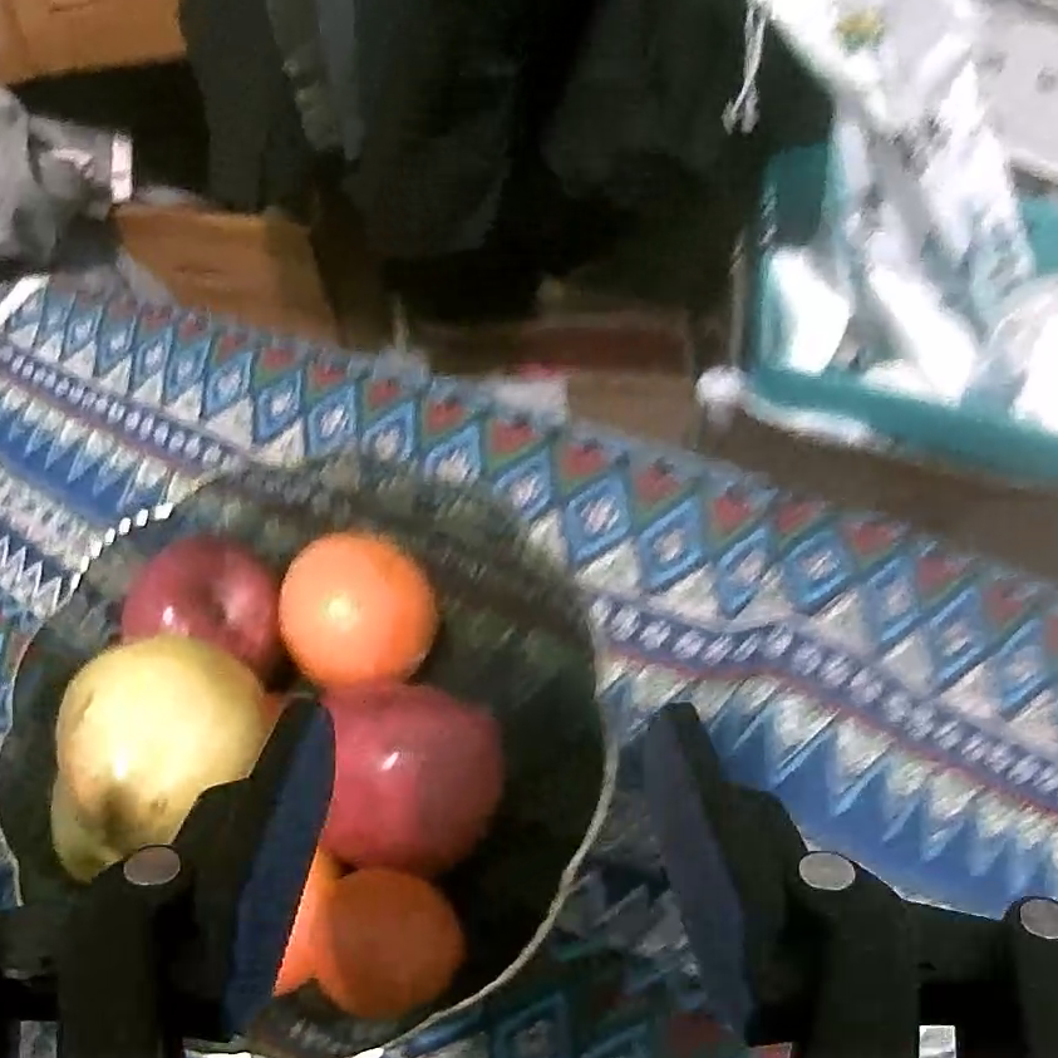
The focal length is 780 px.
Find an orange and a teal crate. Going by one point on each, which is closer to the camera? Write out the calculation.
Orange: at (355, 608), depth ≈ 28.5 cm
Teal crate: at (961, 438), depth ≈ 40.1 cm
Comparison: 28.5 < 40.1
Answer: orange
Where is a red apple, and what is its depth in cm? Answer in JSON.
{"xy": [208, 591], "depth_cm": 28.9}
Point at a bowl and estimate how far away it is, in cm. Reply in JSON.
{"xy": [516, 648], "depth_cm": 30.8}
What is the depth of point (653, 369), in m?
0.706
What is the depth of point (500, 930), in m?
0.221
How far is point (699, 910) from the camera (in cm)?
8.2
